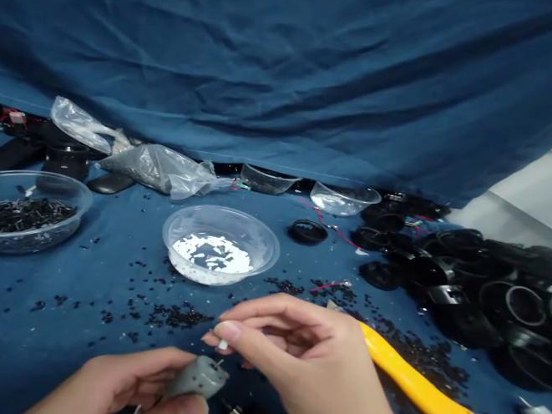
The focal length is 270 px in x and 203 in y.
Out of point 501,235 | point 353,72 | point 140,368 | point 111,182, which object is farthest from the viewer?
point 501,235

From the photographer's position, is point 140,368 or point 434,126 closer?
point 140,368

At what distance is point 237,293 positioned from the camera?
1.022 feet

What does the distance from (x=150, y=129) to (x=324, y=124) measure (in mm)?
322

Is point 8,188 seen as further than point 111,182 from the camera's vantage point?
No

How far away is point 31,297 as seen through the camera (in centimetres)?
20.8

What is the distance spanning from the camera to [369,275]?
43.3cm

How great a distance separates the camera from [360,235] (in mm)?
515

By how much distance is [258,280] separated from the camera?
33.9 centimetres

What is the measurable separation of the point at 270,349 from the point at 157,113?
0.492m

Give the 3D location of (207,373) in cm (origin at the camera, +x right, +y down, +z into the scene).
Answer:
(-4.0, 12.7, 14.9)

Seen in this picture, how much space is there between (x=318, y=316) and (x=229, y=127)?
447 mm

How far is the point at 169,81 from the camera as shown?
1.356ft

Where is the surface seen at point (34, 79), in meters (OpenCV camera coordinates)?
(-0.408, -0.292, 0.375)

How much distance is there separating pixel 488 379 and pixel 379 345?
0.153 meters

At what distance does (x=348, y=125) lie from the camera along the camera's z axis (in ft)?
1.709

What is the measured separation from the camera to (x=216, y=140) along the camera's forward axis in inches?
19.75

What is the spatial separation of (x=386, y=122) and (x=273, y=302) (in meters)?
0.485

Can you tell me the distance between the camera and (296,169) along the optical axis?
548mm

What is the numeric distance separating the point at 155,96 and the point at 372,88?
35.6cm

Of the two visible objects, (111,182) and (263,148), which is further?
(263,148)

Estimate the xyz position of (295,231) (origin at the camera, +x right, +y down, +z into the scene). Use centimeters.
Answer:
(2.7, 5.3, 44.8)

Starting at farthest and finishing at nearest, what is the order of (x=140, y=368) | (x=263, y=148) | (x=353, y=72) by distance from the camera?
(x=263, y=148) > (x=353, y=72) > (x=140, y=368)
